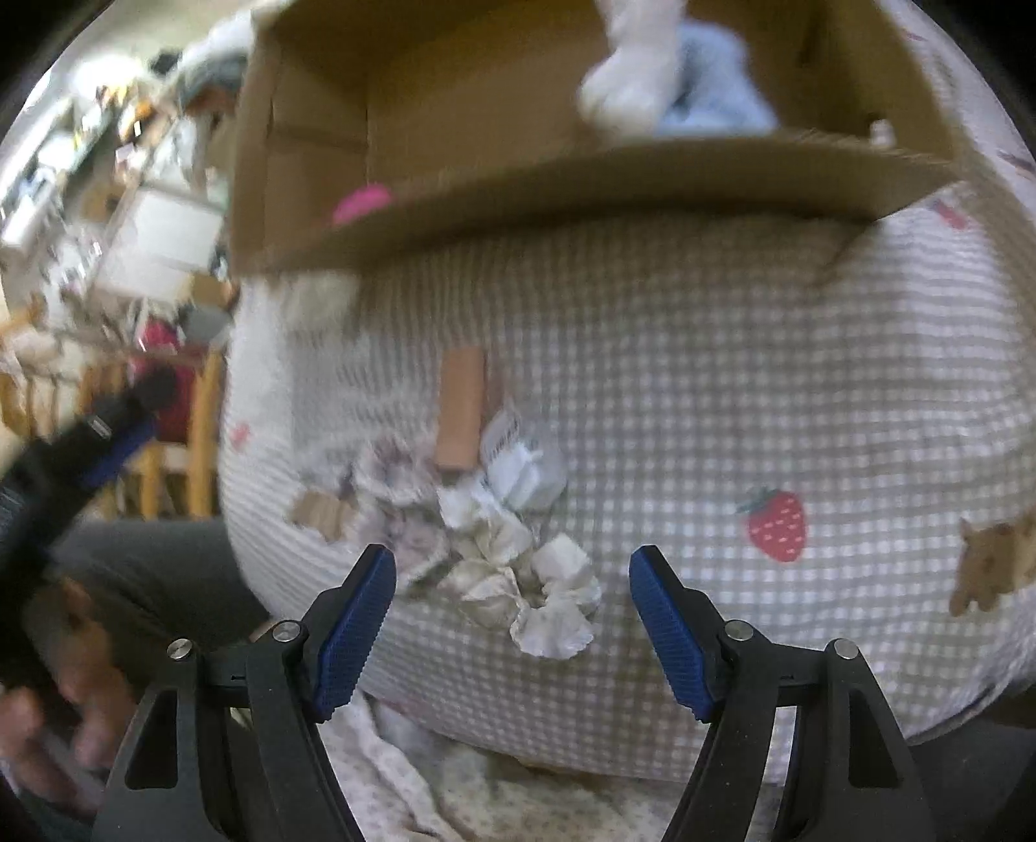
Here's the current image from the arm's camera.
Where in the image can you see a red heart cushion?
I can't tell, because I don't see any red heart cushion.
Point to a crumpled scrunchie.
x=492, y=549
